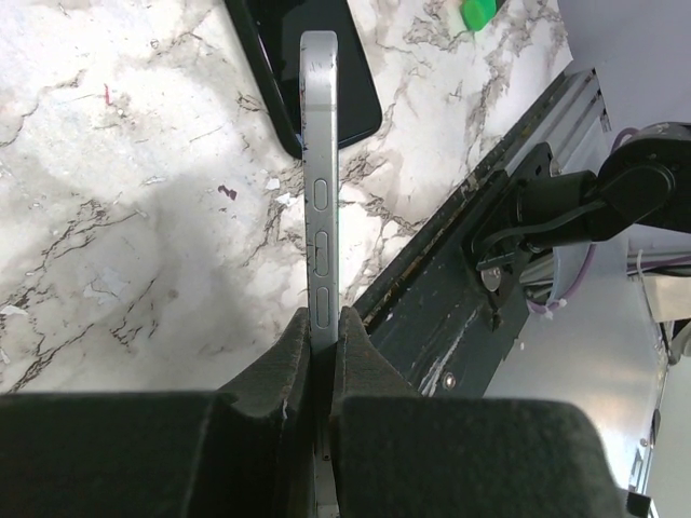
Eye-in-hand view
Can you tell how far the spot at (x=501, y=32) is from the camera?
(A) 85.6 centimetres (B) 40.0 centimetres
(B) 40.0 centimetres
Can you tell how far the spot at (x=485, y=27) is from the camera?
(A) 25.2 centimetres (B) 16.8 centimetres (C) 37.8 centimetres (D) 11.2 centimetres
(C) 37.8 centimetres
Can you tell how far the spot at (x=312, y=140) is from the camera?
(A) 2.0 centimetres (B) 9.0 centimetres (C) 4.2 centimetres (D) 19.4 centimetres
(B) 9.0 centimetres
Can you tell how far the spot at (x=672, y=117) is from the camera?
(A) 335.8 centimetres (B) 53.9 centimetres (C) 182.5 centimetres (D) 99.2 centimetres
(B) 53.9 centimetres
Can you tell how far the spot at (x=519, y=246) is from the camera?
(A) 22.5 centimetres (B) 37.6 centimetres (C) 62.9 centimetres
(B) 37.6 centimetres
